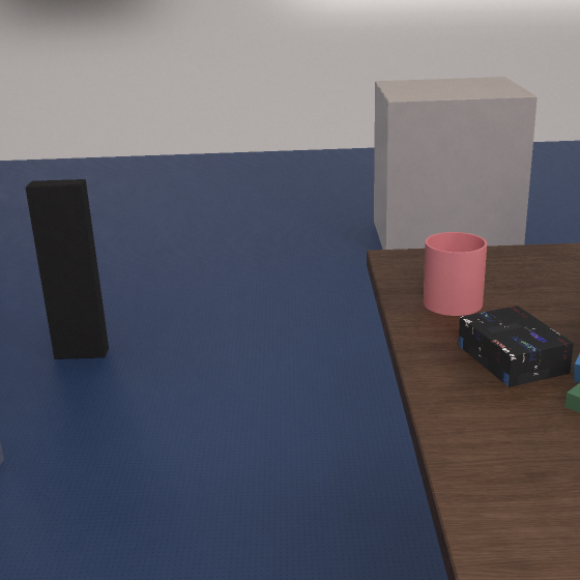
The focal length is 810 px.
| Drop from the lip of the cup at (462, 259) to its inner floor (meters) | 0.09 |
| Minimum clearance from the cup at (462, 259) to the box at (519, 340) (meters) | 0.08 |
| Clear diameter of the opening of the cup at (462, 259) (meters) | 0.08 |
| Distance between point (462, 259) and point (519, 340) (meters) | 0.17 |
